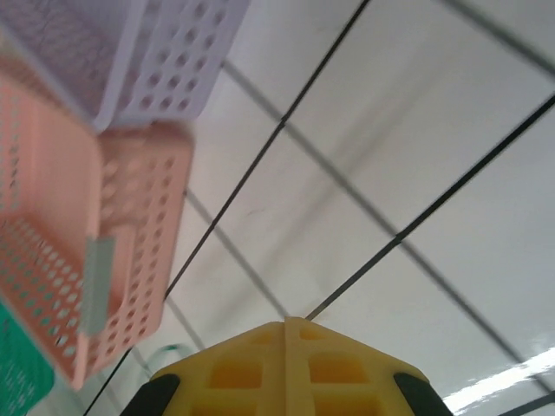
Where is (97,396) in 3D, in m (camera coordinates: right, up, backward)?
(-0.232, -0.238, -0.437)

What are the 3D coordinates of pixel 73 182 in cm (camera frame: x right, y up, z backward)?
(-22.4, 3.2, -37.4)

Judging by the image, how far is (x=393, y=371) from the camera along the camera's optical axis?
0.208ft

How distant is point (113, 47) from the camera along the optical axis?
0.288m

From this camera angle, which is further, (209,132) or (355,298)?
(209,132)

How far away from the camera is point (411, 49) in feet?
0.559

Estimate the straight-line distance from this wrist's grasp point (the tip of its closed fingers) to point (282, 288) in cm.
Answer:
14.9

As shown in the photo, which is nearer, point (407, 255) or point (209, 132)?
point (407, 255)

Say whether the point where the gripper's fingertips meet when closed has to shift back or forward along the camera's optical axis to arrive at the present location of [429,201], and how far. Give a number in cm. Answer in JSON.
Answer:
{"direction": "forward", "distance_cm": 8.4}

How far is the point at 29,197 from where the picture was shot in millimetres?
434

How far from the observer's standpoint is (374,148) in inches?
7.44

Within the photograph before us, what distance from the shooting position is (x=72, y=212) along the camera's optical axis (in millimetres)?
387

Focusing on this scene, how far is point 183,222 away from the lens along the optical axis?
0.287m

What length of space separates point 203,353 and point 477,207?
0.493ft

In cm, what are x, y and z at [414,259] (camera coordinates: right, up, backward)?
(7.5, -2.6, -18.7)

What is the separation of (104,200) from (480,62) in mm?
211

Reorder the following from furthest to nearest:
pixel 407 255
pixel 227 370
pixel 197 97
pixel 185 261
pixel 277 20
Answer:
pixel 185 261 → pixel 197 97 → pixel 277 20 → pixel 407 255 → pixel 227 370

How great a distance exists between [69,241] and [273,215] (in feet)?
0.965

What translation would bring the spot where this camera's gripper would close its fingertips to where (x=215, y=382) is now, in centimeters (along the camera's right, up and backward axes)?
(-1.5, -0.1, 2.3)

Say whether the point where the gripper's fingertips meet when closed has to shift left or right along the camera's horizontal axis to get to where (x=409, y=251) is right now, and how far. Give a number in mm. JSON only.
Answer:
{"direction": "right", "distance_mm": 71}

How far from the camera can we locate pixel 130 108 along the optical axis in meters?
0.194

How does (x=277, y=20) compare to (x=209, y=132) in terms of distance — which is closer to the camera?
(x=277, y=20)

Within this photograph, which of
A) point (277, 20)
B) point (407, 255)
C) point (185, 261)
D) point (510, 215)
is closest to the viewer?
point (510, 215)

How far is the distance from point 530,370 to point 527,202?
82 millimetres

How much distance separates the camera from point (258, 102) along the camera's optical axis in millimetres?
226

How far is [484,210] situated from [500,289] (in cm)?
4.0

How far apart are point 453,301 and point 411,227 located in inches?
1.73
